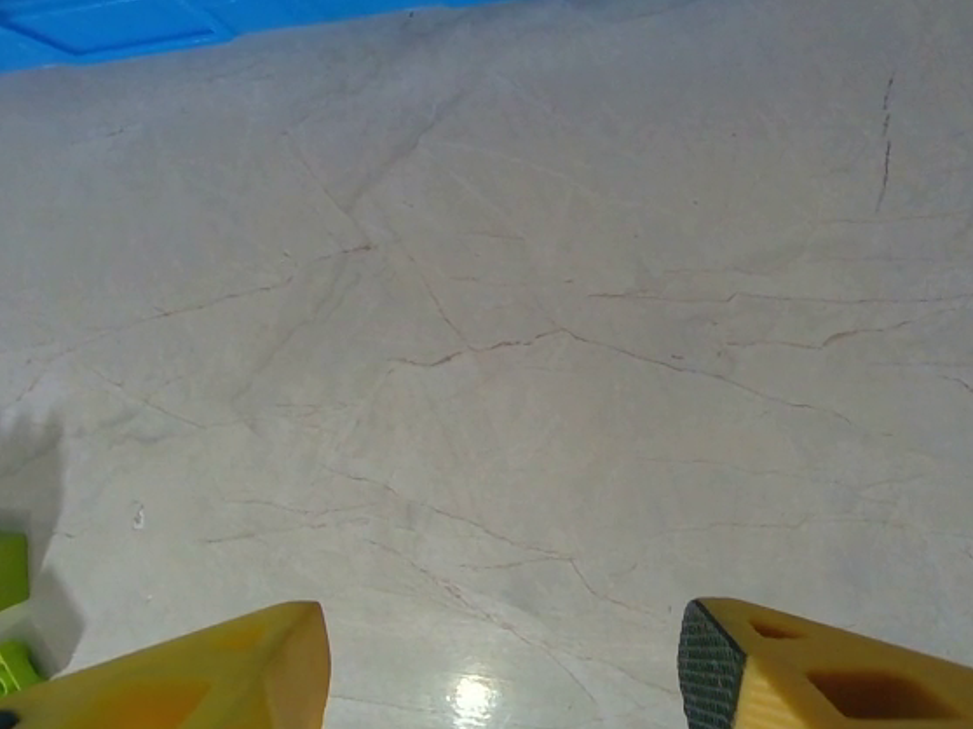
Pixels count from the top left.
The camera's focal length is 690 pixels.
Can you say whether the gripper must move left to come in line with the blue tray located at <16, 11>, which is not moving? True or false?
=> true
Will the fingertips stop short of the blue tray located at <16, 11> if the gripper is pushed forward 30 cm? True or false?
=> false
